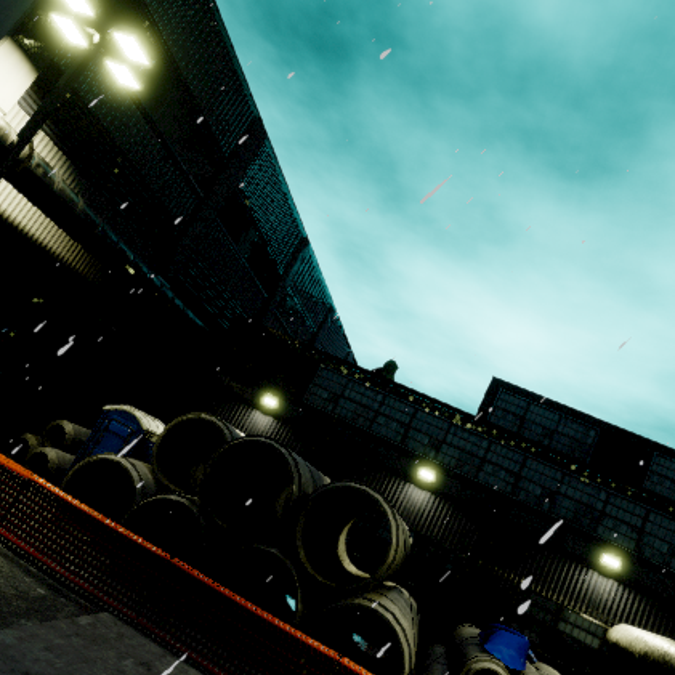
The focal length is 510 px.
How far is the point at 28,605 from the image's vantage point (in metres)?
7.03

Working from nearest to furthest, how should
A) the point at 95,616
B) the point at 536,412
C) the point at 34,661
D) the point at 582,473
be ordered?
the point at 34,661 → the point at 95,616 → the point at 582,473 → the point at 536,412

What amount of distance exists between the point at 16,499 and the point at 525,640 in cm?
1040

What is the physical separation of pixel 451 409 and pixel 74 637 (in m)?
12.8

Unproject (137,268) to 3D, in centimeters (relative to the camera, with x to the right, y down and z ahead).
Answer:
(-609, -198, 1644)

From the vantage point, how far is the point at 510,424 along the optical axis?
19.5 meters

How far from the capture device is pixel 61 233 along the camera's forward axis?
15515mm

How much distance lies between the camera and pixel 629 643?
39.1 feet

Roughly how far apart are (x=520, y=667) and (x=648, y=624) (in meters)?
6.72

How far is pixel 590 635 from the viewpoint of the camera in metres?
13.6

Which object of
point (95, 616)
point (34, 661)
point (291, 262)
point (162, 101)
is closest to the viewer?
point (34, 661)

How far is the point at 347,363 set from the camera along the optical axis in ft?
59.7

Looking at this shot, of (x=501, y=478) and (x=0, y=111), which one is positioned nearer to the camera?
(x=0, y=111)

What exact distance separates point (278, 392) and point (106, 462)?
722 cm

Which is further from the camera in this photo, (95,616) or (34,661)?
(95,616)

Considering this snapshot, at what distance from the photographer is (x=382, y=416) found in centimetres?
1745

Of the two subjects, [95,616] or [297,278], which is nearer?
[95,616]

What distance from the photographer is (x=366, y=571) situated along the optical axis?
1534cm

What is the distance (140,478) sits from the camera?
1137 centimetres

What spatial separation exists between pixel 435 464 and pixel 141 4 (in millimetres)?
15769

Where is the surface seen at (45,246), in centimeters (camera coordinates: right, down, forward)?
(-810, -242, 1519)

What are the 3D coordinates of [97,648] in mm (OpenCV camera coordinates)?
(-3085, 4041, 6382)

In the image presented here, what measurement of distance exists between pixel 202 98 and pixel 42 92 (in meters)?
5.96
